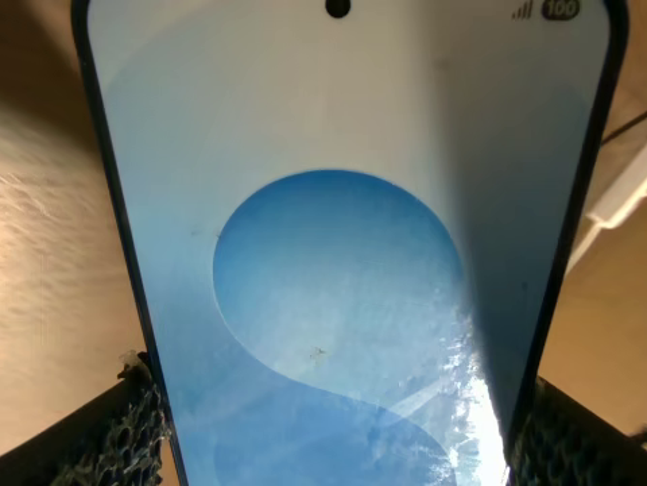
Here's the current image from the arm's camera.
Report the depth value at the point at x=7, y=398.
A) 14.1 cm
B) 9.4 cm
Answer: A
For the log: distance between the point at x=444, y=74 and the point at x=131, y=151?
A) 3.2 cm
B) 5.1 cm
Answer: B
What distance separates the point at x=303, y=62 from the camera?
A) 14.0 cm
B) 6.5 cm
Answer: B
